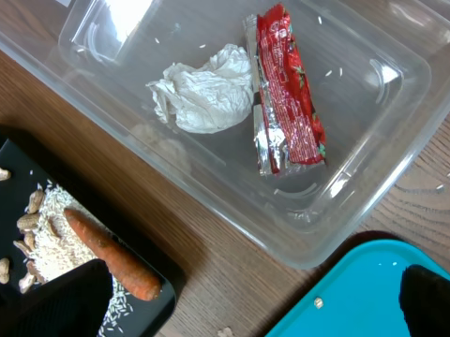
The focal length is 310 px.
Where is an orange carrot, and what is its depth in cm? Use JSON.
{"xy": [138, 279], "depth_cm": 28.8}
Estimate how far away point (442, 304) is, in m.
0.075
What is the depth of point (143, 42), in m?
0.304
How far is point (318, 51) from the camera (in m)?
0.281
